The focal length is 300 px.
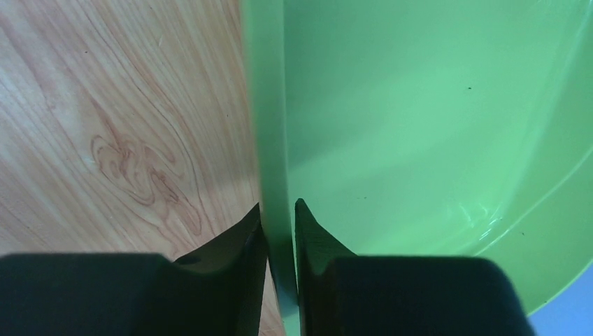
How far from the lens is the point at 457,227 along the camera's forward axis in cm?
27.9

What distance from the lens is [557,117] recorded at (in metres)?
0.24

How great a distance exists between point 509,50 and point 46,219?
11.32 inches

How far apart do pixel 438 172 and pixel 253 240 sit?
0.19m

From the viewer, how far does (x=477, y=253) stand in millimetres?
290

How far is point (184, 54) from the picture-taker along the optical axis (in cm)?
13.3

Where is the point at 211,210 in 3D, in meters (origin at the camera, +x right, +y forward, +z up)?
(-0.050, 0.182, -0.027)

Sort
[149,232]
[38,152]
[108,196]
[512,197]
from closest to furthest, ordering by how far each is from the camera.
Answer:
[38,152] < [108,196] < [149,232] < [512,197]

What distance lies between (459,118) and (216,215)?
178mm

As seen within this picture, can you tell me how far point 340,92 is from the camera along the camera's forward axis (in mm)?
168

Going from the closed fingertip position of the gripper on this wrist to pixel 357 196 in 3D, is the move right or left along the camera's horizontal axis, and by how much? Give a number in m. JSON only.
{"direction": "right", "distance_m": 0.051}

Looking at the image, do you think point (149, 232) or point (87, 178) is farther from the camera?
point (149, 232)

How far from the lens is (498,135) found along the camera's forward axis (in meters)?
0.23

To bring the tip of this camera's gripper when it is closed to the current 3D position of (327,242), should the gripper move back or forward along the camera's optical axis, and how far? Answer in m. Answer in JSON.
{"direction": "back", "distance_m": 0.058}

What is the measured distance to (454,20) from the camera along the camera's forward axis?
6.72 inches

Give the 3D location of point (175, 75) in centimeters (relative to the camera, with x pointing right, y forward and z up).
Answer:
(-5.4, 13.6, 4.1)

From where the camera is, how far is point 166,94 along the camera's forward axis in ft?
0.46

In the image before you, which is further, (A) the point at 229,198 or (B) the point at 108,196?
(A) the point at 229,198

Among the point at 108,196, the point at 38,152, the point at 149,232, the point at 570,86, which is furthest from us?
the point at 570,86

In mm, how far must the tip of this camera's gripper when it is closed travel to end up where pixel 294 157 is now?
38

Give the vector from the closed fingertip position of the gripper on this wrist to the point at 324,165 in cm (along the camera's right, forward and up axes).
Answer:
(2.5, 4.0, 2.0)

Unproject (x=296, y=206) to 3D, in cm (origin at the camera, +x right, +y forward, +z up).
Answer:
(0.1, 13.3, -1.8)

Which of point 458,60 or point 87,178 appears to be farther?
point 458,60

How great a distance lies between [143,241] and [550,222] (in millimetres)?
322

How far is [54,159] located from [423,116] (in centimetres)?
20.6

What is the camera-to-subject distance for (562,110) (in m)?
0.23

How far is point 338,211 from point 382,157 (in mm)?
48
